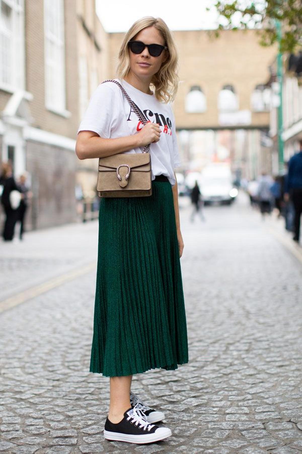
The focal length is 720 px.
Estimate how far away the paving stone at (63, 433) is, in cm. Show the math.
Edges: (50, 434), (77, 433)
True size ≈ 11.9 cm
Apparent size = √((77 − 50)² + (434 − 433)²) = 27 px
Distance = focal length × true size / apparent size = 720 × 11.9 / 27 = 317.3 cm
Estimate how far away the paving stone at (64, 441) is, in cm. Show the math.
Edges: (48, 444), (77, 442)
True size ≈ 12.5 cm
Apparent size = √((77 − 48)² + (444 − 442)²) = 29 px
Distance = focal length × true size / apparent size = 720 × 12.5 / 29 = 310.3 cm
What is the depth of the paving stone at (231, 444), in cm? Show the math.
Edges: (222, 450), (246, 441)
True size ≈ 11.1 cm
Apparent size = √((246 − 222)² + (450 − 441)²) = 26 px
Distance = focal length × true size / apparent size = 720 × 11.1 / 26 = 307.4 cm
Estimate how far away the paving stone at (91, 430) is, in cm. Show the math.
Edges: (80, 430), (103, 429)
True size ≈ 10.6 cm
Apparent size = √((103 − 80)² + (430 − 429)²) = 23 px
Distance = focal length × true size / apparent size = 720 × 10.6 / 23 = 331.8 cm
